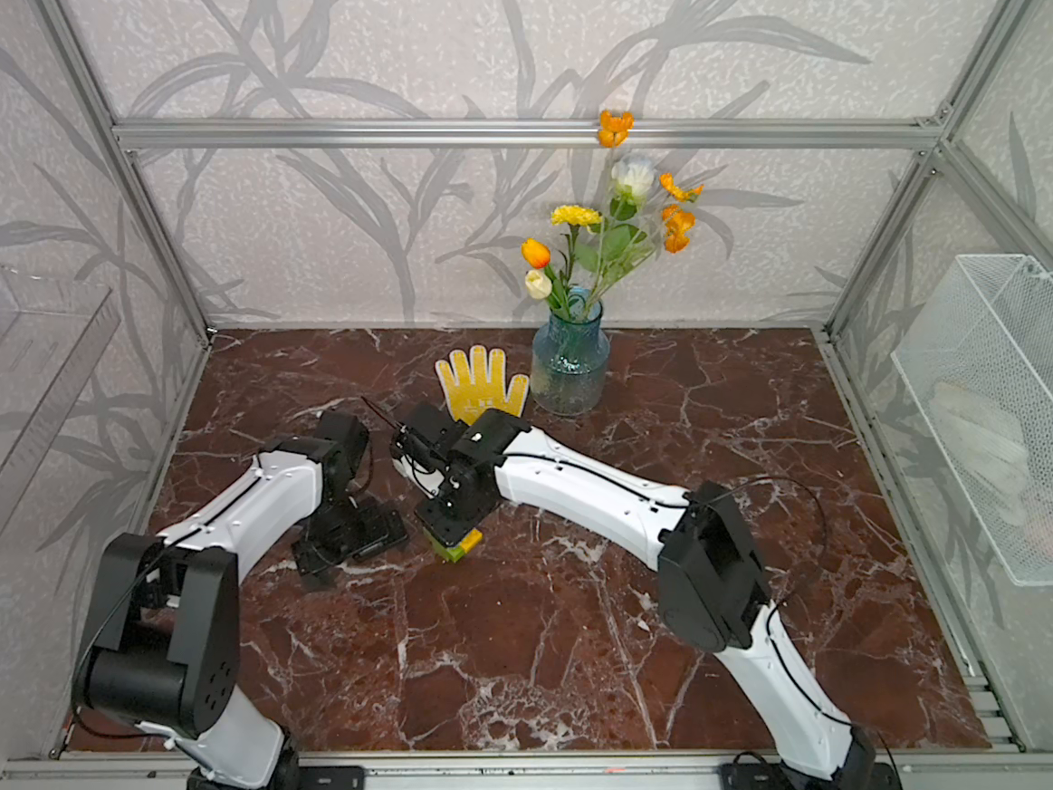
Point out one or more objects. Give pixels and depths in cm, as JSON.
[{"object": "blue glass vase", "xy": [571, 350], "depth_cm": 105.6}, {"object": "white cloth in basket", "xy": [988, 441], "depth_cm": 78.9}, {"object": "artificial flower bouquet", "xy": [600, 252], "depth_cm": 96.8}]
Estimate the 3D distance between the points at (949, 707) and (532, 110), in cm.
95.0
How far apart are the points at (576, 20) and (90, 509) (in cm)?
94.6
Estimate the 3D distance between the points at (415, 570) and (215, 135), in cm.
68.1
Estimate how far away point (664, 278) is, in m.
1.21
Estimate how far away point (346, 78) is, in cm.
92.2
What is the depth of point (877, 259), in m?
1.12
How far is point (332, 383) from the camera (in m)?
1.16
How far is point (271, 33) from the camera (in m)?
0.88
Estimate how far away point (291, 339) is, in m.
1.23
